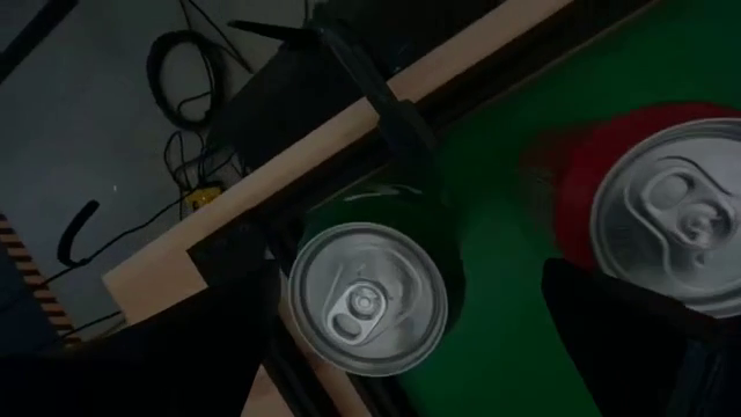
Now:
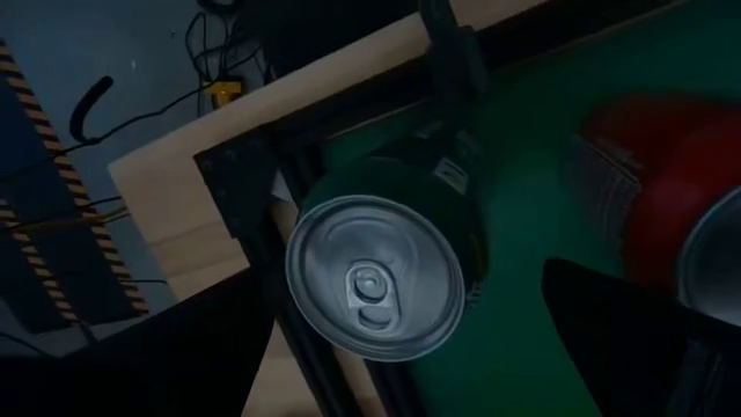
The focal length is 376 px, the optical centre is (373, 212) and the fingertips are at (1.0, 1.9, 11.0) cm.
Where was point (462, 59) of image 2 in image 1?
[407, 125]
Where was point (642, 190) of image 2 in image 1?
[555, 192]
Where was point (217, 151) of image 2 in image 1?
[208, 241]
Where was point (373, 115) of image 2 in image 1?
[344, 184]
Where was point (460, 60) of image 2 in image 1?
[405, 126]
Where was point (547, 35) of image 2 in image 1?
[470, 97]
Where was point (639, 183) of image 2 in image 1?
[553, 187]
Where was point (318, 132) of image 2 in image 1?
[299, 207]
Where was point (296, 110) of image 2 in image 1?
[278, 191]
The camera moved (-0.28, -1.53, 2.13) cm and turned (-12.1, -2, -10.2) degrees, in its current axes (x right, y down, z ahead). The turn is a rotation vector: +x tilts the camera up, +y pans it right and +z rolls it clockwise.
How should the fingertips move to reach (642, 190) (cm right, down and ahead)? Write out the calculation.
Match in image 1: (555, 192)
Lens distortion: small
Without the rotation = (555, 192) rotated by (12.1, 2, 10.2) degrees = (584, 145)
Parallax in x = 584 - 642 = -58 px
Pixels from centre = 584 - 373 = 211 px
Depth = (focal length * move right - pixels from centre * move ahead) / parallax = (376 * (-0.28) - 211 * 2.13) / (-58) = (-105.28 - 449.43) / (-58) = -554.71 / (-58) = 9.6 cm
Right of the camera = (x - centre x) * depth / focal length = (642 - 373) * 9.6 / 376 = 6.9 cm
Down from the camera = (y - centre y) * depth / focal length = (190 - 212) * 9.6 / 376 = -0.6 cm
Offset = (right, down, depth) - fingertips = (6.9, -0.6, 9.6) - (1.0, 1.9, 11.0) = (5.9, -2.5, -1.4) cm
Between the fingers? no
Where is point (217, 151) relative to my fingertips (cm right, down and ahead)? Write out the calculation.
Match in image 1: (208, 241)
Lens distortion: small
Without the rotation = (208, 241) rotated by (12.1, 2, 10.2) degrees = (226, 133)
Parallax in y = 133 - 151 = -18 px
Pixels from centre = 133 - 212 = -79 px
Depth = (focal length * move down - pixels from centre * move ahead) / parallax = (376 * (-1.53) - (-79) * 2.13) / (-18) = (-575.28 - (-168.27)) / (-18) = -407.01 / (-18) = 22.6 cm
Right of the camera = (x - centre x) * depth / focal length = (217 - 373) * 22.6 / 376 = -9.4 cm
Down from the camera = (y - centre y) * depth / focal length = (151 - 212) * 22.6 / 376 = -3.7 cm
Offset = (right, down, depth) - fingertips = (-9.4, -3.7, 22.6) - (1.0, 1.9, 11.0) = (-10.4, -5.6, 11.6) cm
Between the fingers? no
